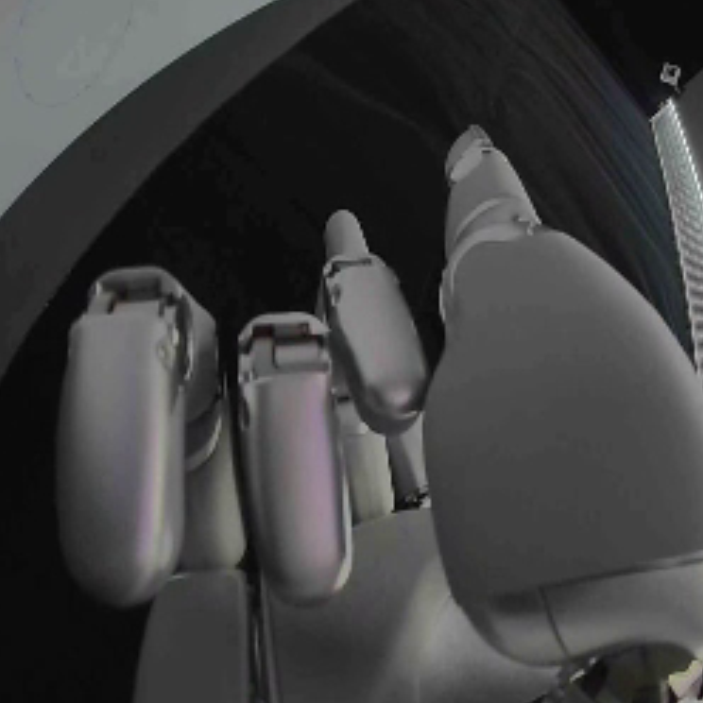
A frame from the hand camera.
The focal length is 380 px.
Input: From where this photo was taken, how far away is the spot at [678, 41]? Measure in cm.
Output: 158.6 centimeters
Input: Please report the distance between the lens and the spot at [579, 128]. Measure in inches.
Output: 50.0 inches
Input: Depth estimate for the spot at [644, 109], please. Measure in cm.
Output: 207.3 centimeters
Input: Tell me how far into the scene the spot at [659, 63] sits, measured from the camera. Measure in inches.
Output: 70.2 inches
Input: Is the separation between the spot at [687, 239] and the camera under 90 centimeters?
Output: no
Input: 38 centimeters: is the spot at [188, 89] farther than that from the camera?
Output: no
